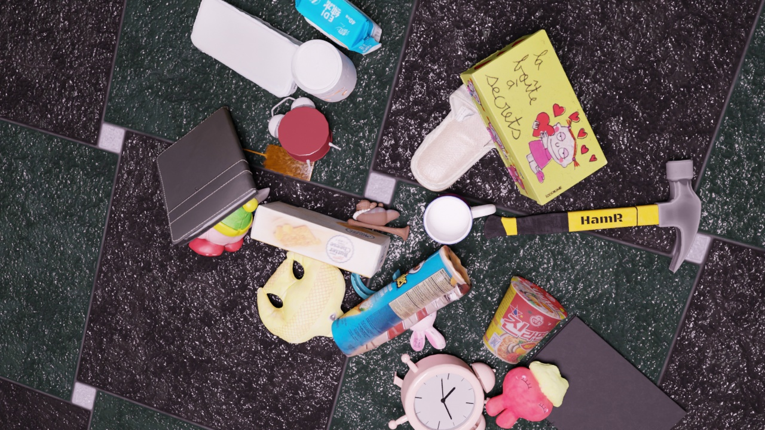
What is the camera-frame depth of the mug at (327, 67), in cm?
86.5
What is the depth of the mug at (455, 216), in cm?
86.9
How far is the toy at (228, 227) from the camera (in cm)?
90.8
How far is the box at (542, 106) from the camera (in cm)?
80.1
